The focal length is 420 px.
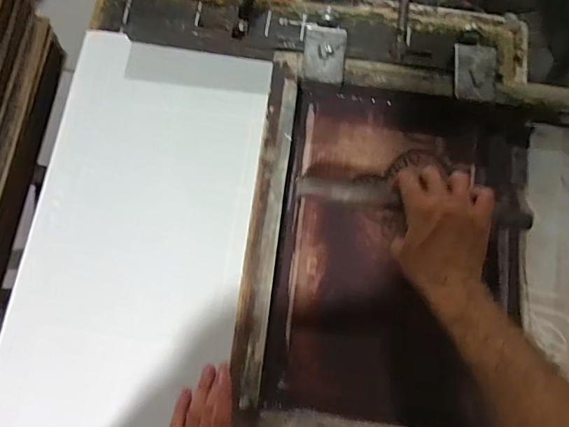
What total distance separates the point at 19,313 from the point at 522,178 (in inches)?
25.75

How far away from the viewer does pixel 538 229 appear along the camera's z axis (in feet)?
1.713

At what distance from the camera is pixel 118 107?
57.5 centimetres

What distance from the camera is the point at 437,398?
0.456 m

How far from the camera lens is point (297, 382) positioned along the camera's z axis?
48.6 centimetres

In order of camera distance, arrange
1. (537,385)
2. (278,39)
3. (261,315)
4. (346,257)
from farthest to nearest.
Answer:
1. (278,39)
2. (346,257)
3. (261,315)
4. (537,385)

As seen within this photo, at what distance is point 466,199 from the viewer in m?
0.417

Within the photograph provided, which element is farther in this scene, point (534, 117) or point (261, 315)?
point (534, 117)

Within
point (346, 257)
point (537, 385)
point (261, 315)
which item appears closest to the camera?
point (537, 385)

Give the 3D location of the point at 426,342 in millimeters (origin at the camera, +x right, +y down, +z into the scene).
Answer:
(165, 150, 479)

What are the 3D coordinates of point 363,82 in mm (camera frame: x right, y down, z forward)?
(102, -168, 535)

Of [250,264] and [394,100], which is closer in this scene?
[250,264]

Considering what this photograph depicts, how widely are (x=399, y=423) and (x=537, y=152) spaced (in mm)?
391

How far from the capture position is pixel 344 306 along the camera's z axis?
503mm

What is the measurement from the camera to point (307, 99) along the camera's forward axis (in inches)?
22.19

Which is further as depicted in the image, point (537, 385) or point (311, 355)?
point (311, 355)

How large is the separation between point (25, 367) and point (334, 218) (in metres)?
0.410

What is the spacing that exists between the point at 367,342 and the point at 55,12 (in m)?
1.529

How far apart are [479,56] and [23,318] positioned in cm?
64.6

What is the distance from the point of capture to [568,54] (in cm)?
136.0

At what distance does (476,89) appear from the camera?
51.6cm

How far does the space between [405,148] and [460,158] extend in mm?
75

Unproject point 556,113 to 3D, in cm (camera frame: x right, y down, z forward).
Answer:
(35.1, -12.8, 52.5)
